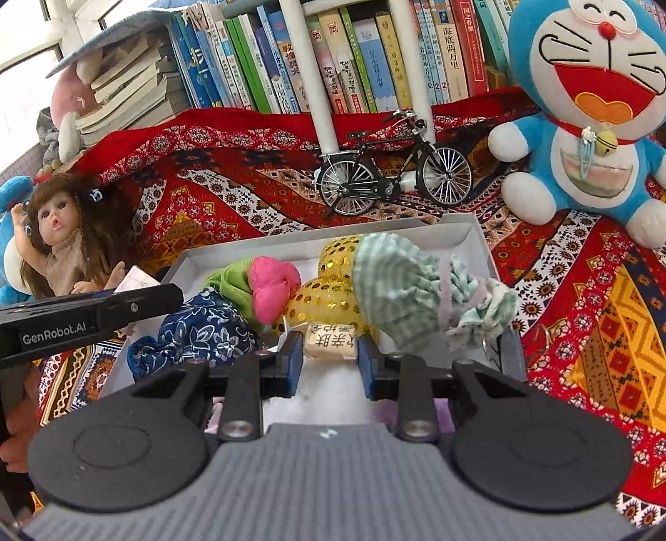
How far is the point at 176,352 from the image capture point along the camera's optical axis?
16.4 cm

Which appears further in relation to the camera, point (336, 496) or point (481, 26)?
point (481, 26)

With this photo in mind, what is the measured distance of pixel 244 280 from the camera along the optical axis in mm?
215

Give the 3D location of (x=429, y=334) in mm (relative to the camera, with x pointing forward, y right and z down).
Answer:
(166, 56, 39)

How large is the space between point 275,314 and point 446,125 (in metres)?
0.263

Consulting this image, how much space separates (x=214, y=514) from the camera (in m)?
0.033

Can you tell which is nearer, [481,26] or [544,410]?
[544,410]

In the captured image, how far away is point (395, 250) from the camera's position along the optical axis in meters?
0.155

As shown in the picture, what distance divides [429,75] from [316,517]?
14.73 inches

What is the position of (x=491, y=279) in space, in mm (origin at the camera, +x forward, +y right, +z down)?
(154, 89, 8)

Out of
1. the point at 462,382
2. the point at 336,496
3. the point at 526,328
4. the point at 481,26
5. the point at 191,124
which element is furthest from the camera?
the point at 191,124

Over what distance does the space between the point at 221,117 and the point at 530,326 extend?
0.375 m

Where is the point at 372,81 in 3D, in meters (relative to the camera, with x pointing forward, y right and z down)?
(0.322, 0.051, -0.220)

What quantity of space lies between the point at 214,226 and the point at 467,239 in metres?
0.304

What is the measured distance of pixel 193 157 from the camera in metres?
0.341

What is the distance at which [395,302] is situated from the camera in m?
0.157

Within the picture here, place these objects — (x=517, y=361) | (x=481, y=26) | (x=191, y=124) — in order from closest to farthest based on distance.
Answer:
(x=517, y=361)
(x=481, y=26)
(x=191, y=124)

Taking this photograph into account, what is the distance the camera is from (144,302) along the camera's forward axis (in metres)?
0.149

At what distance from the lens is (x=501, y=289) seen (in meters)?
0.143

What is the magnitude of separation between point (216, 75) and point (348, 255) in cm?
26.9

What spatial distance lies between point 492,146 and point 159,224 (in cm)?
42.6

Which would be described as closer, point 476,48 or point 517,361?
point 517,361

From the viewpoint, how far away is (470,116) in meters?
0.281
